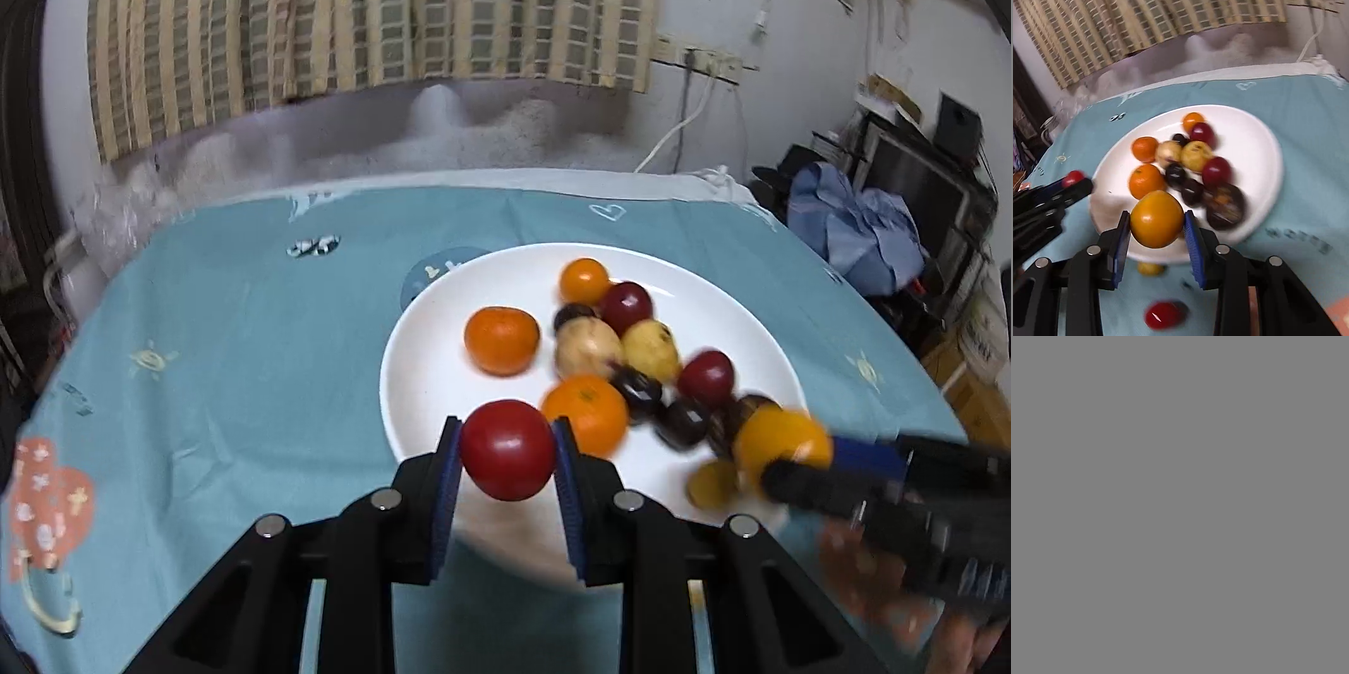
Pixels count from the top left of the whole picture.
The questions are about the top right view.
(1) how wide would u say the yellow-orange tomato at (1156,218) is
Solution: 3.7cm.
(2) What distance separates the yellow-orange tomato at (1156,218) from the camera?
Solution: 10.7cm.
